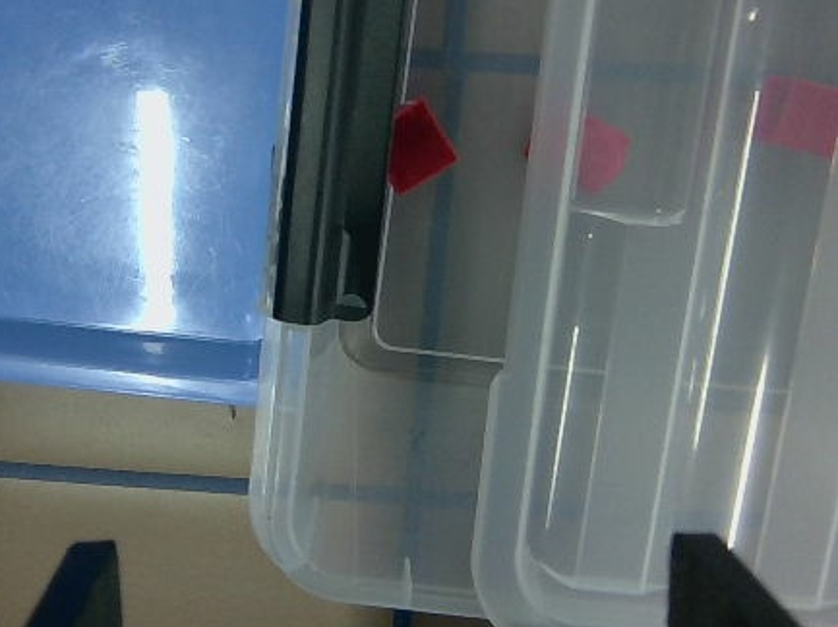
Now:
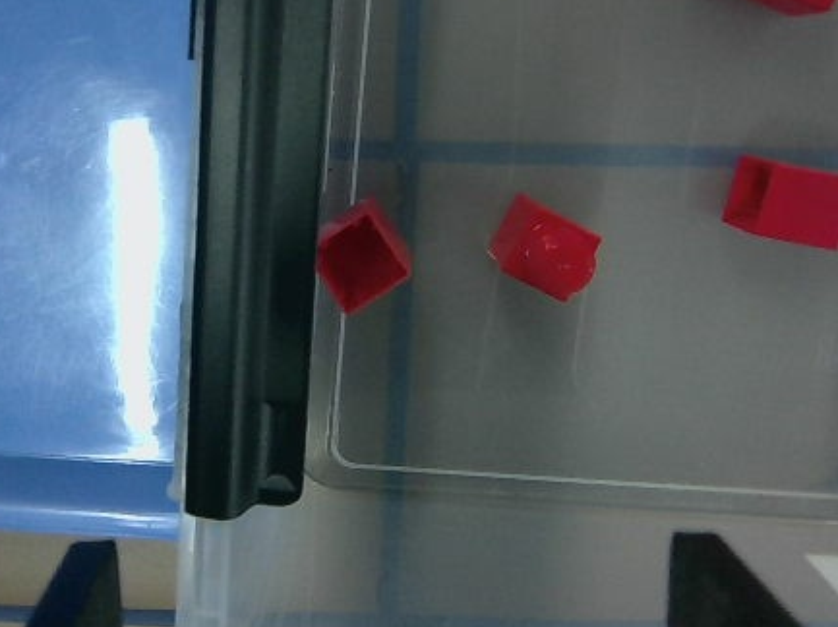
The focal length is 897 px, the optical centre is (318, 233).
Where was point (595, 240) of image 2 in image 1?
[624, 140]
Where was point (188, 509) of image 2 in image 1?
[275, 315]
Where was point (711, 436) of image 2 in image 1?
[717, 334]
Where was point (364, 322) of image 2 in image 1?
[408, 209]
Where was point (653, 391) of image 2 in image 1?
[666, 291]
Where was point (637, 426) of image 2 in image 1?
[650, 322]
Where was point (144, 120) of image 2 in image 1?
[214, 24]
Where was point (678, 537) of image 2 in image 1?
on the gripper
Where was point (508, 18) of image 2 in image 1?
out of view
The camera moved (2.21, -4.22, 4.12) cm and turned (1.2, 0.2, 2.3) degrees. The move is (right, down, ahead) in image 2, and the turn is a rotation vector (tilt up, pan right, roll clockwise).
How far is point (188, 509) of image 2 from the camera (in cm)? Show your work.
In image 1: (275, 315)
Lens distortion: small
Corrected for the turn = (275, 315) rotated by (-1.2, -0.2, -2.3) degrees = (275, 336)
Parallax in y = 336 - 509 = -173 px
Pixels from centre = 336 - 233 = 103 px
Depth = (focal length * move down - pixels from centre * move ahead) / parallax = (897 * (-4.22) - 103 * 4.12) / (-173) = (-3785.34 - 424.36) / (-173) = -4209.7 / (-173) = 24.3 cm
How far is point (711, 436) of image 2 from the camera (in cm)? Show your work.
In image 1: (717, 334)
Lens distortion: small
Corrected for the turn = (717, 334) rotated by (-1.2, -0.2, -2.3) degrees = (718, 337)
Parallax in y = 337 - 436 = -99 px
Pixels from centre = 337 - 233 = 104 px
Depth = (focal length * move down - pixels from centre * move ahead) / parallax = (897 * (-4.22) - 104 * 4.12) / (-99) = (-3785.34 - 428.48) / (-99) = -4213.82 / (-99) = 42.6 cm
